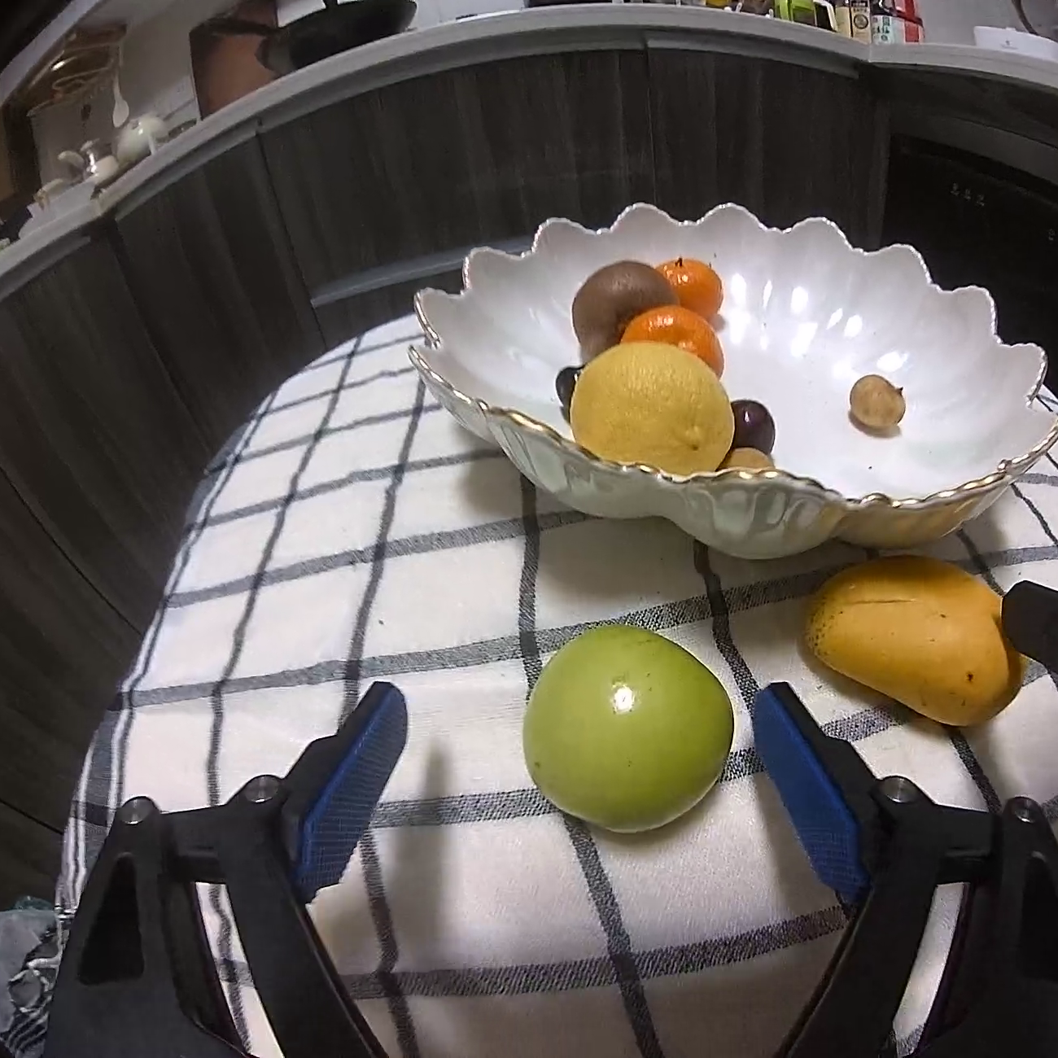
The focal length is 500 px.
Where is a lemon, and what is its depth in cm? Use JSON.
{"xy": [646, 402], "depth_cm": 14.5}
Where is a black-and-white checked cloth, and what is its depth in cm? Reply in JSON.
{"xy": [356, 541], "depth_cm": 19.4}
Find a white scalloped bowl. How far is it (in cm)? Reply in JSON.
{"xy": [818, 313], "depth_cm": 26.1}
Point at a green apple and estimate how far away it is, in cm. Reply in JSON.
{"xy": [627, 729], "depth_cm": 9.4}
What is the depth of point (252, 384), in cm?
78.2
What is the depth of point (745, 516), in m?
0.113
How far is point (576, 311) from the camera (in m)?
0.226
